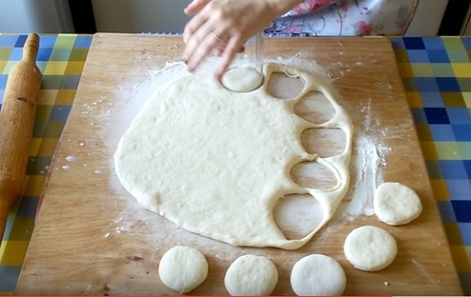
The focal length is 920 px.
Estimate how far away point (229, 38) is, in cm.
130.5
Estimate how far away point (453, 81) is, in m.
1.468
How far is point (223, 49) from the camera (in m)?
1.316
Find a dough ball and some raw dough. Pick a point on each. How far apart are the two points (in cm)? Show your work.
Dough ball: pixel (370, 248), depth ≈ 121.4 cm
Raw dough: pixel (227, 157), depth ≈ 132.2 cm
Gap in the image plane ≈ 22.4 cm
Depth gap = 132.2 - 121.4 = 10.8 cm
Total distance = √(gap in the image plane² + depth gap²) = √(22.4² + 10.8²) = 24.9 cm
